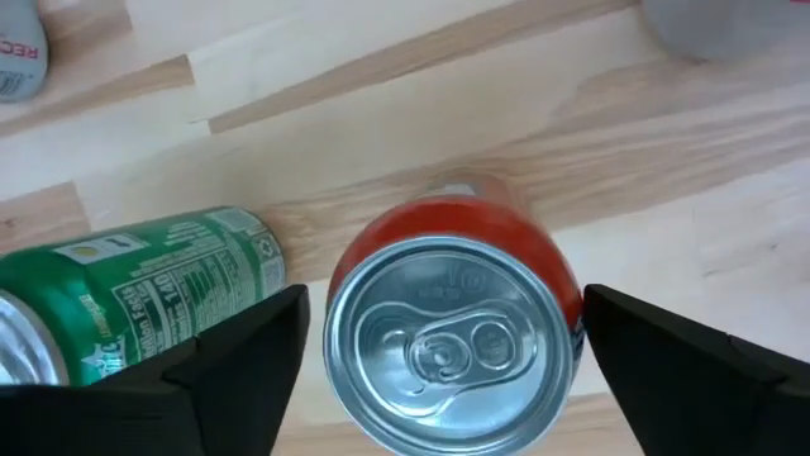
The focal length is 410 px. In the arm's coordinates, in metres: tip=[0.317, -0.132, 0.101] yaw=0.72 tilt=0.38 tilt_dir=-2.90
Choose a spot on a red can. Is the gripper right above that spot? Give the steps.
Red can: at (452, 332)
Spot straight below the gripper: (447, 304)
Offset right in the picture ≈ 0.007 m
Offset up in the picture ≈ 0.002 m
Picture right, in the arm's axes = (cos(yaw), sin(yaw)) = (cos(0.72), sin(0.72)) = (0.752, 0.659)
Picture up, in the arm's axes = (-sin(yaw), cos(yaw)) = (-0.659, 0.752)
Move = offset right × picture right + offset up × picture up = 0.007 × (0.752, 0.659) + 0.002 × (-0.659, 0.752) = (0.004, 0.006) m
Target = tip + move = (0.317, -0.132) + (0.004, 0.006) = (0.321, -0.126) m
Distance to move = √(0.004² + 0.006²) = 0.007 m
Lined up (within 0.02 m)? 0.007 < 0.02, so yes
